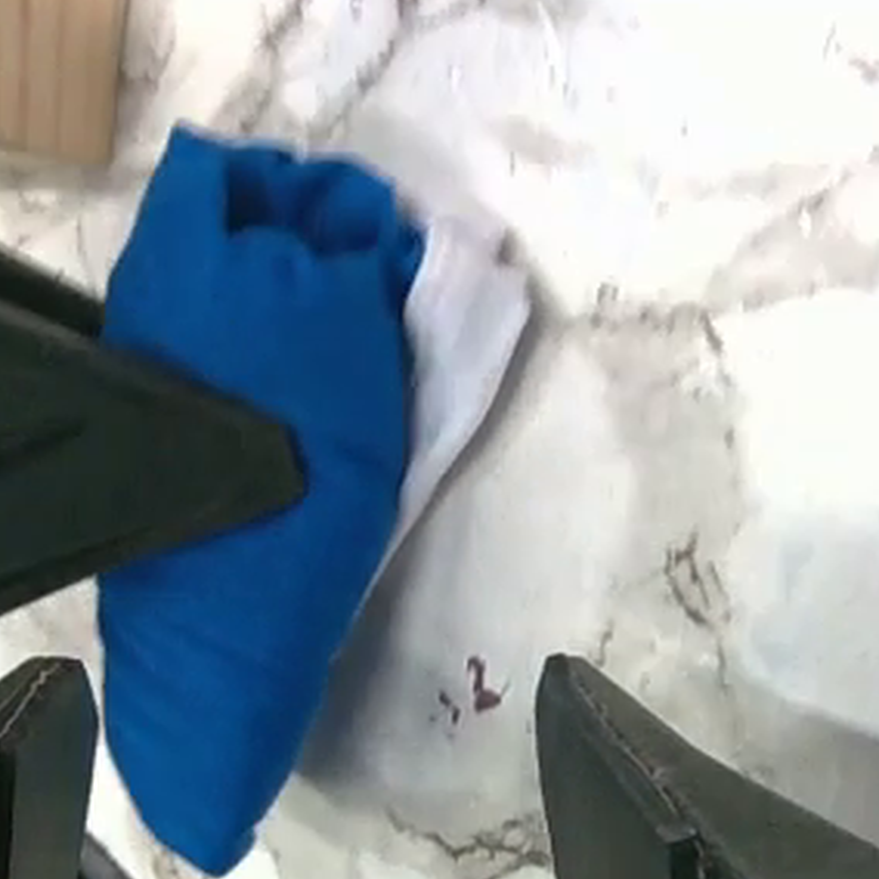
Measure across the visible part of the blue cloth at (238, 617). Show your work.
Actual span ~ 12.4 cm
Edges: (220, 871), (273, 149)
Span in pixels = sqrt((273 - 220)**2 + (871 - 149)**2) = 724 px
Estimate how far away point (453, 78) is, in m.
0.213
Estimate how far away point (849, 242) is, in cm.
15.6
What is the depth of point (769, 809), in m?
0.094
